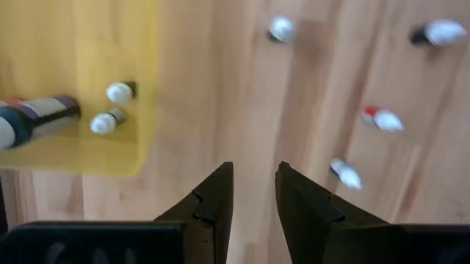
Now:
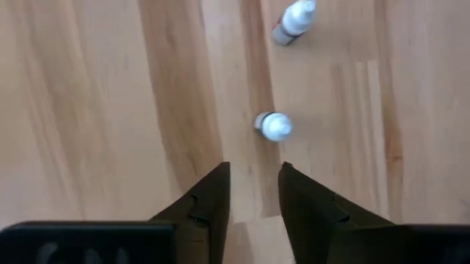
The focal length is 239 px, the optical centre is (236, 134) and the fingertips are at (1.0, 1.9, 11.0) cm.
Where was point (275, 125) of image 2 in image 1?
[345, 175]
